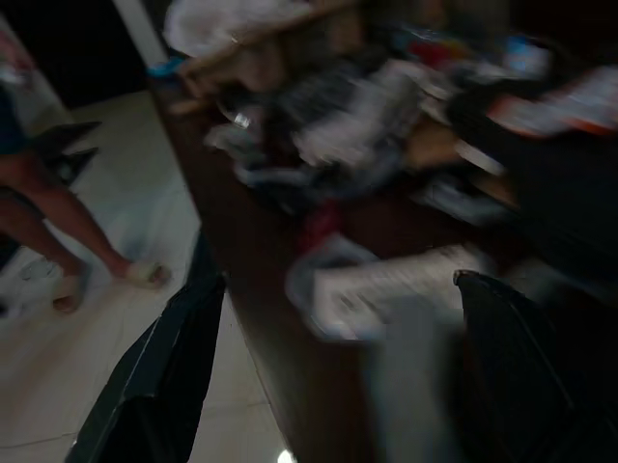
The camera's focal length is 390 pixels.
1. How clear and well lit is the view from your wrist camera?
The image is dim and quite blurry, especially on the right side.
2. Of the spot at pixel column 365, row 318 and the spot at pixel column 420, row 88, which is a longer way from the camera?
The spot at pixel column 420, row 88
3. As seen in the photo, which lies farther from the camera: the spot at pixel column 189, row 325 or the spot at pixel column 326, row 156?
The spot at pixel column 326, row 156
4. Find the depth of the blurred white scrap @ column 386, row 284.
241 millimeters
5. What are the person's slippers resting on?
The pale tiled floor
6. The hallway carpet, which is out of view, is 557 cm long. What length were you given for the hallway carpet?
557 cm
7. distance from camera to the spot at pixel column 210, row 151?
493 millimeters
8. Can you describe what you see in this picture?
Two dark gripper fingers reach over a dark surface cluttered with a jumble of blurred items, while a person in light slippers stands on the pale floor to the left.
